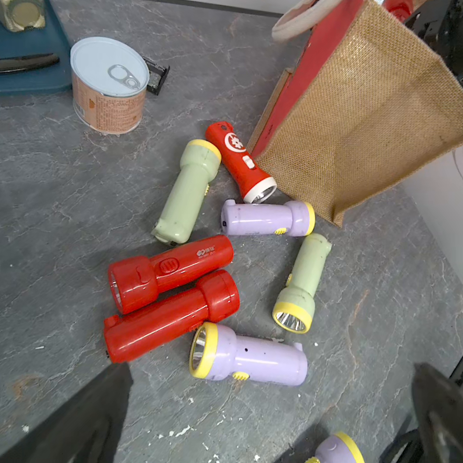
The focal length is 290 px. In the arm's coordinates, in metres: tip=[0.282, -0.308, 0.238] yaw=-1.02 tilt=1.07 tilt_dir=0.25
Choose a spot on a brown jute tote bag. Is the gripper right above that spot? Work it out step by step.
Brown jute tote bag: at (367, 123)
Spot straight below the gripper: (152, 384)
Gap right in the picture ≈ 0.175 m
Gap up in the picture ≈ 0.254 m
Picture right, in the arm's axes = (cos(yaw), sin(yaw)) = (cos(-1.02), sin(-1.02)) = (0.523, -0.852)
Picture up, in the arm's axes = (-sin(yaw), cos(yaw)) = (0.852, 0.523)
Move = gap right * picture right + gap up * picture up = 0.175 * (0.523, -0.852) + 0.254 * (0.852, 0.523) = (0.308, -0.016) m
Goal = tip + move = (0.282, -0.308) + (0.308, -0.016) = (0.590, -0.324) m
Distance to move = sqrt(0.308^2 + (-0.016)^2) = 0.308 m
Lined up (within 0.02 m)? 0.308 >= 0.02, so no
